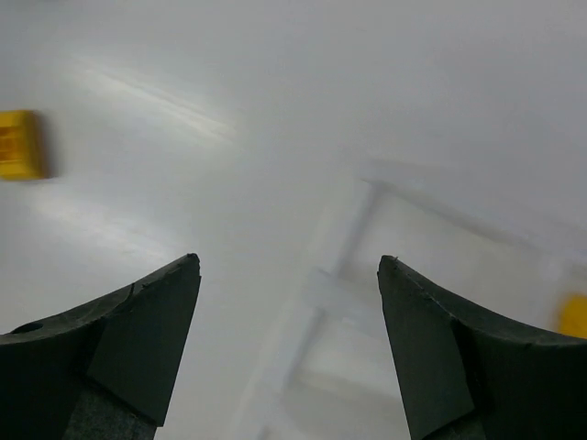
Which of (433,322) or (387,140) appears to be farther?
(387,140)

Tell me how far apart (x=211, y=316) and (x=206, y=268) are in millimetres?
51

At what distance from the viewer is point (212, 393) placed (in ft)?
1.228

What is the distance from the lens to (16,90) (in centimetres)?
32.8

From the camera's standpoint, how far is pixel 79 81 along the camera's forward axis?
1.083 feet

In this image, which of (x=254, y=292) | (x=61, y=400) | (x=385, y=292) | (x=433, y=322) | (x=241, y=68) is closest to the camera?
(x=61, y=400)

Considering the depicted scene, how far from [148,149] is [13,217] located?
14.5 cm

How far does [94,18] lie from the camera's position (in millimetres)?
325

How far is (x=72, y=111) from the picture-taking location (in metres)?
0.333

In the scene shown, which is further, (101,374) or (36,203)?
(36,203)

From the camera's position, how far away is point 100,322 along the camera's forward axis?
0.262 ft

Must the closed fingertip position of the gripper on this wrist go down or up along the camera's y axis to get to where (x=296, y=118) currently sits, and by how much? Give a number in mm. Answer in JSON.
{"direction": "up", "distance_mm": 114}

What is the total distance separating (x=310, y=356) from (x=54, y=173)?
12.16 inches

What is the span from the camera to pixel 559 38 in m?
0.355

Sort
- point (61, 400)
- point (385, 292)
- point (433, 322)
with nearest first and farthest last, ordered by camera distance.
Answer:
point (61, 400) < point (433, 322) < point (385, 292)

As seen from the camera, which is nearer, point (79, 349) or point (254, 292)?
point (79, 349)

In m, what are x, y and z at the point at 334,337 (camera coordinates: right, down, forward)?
(0.035, 0.125, 0.374)

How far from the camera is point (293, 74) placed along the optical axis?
0.342 m

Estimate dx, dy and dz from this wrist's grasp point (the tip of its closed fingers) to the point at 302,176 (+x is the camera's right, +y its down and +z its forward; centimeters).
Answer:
(0.7, -5.9, 20.4)

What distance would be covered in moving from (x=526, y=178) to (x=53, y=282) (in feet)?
1.598

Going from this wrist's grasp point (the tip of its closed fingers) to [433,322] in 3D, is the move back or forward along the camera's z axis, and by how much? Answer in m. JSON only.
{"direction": "back", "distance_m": 0.062}

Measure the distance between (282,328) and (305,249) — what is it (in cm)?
8.5

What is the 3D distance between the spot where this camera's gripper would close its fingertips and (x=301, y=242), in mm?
212

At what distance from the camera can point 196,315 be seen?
1.192 ft

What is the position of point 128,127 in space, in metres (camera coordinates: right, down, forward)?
(-0.162, -0.085, 0.338)

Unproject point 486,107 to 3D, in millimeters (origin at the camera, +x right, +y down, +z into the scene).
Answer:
(186, -111, 358)

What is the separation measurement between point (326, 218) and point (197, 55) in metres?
0.197
